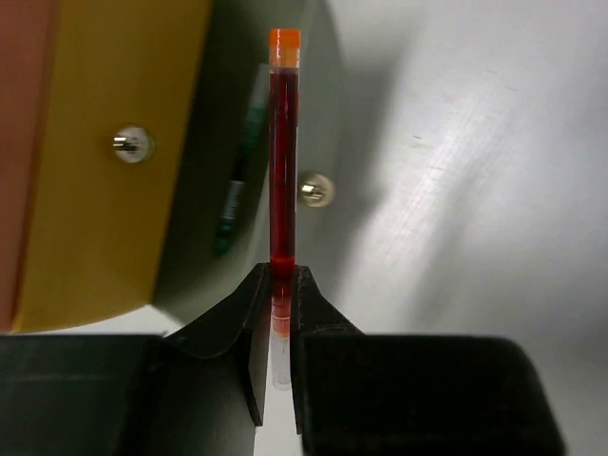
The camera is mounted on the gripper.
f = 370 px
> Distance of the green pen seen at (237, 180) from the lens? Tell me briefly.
Depth: 27.1 cm.
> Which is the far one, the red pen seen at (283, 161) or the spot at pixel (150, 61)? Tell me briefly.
I think the spot at pixel (150, 61).
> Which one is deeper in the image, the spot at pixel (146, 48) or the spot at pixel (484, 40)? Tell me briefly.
It would be the spot at pixel (484, 40).
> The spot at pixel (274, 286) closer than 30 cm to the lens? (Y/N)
Y
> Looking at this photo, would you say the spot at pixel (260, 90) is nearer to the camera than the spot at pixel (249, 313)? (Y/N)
N
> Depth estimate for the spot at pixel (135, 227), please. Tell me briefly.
22.7 cm from the camera.
